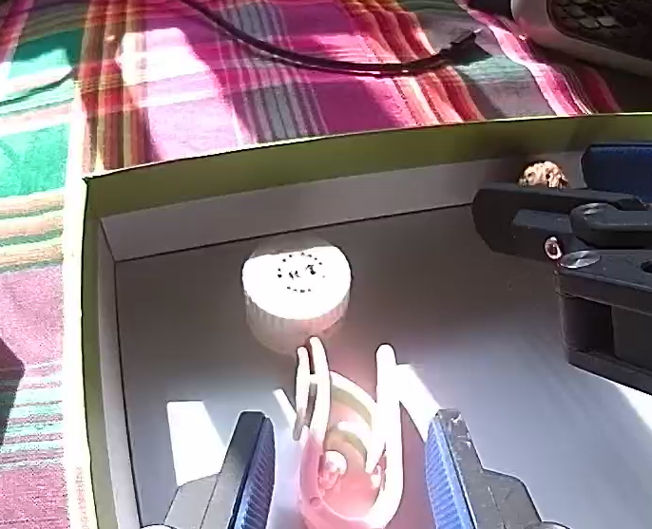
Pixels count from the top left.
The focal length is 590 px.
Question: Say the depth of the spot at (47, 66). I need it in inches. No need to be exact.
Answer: Roughly 9 in.

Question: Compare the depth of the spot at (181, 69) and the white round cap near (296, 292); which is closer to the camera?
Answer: The white round cap near (296, 292).

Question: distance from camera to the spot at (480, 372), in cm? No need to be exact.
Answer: Roughly 15 cm.

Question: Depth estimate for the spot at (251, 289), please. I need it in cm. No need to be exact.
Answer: Roughly 14 cm.

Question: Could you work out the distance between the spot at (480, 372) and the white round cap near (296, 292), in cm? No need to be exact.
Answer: Roughly 5 cm.

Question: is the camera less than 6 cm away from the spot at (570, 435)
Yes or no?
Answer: No.

